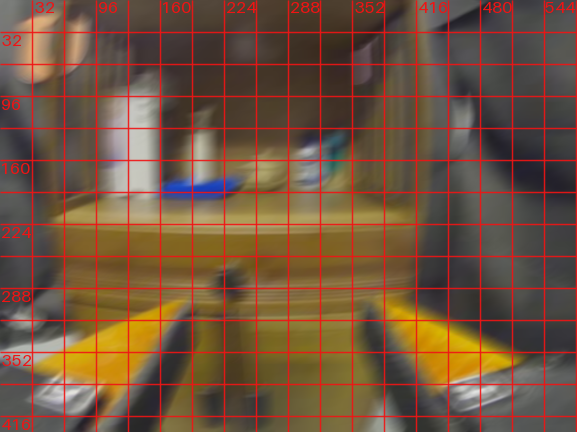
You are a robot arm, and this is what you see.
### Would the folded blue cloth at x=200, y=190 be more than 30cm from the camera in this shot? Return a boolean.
true

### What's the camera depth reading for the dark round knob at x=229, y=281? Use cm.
46.3cm

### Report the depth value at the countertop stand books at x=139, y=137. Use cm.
61.2cm

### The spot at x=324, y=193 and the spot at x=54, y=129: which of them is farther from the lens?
the spot at x=324, y=193

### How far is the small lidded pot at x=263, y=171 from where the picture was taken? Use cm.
73.2cm

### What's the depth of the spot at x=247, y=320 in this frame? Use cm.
51.0cm

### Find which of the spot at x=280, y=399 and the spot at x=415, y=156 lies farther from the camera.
the spot at x=280, y=399

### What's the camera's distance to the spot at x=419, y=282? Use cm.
121.2cm

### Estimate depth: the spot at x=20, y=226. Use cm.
102.4cm

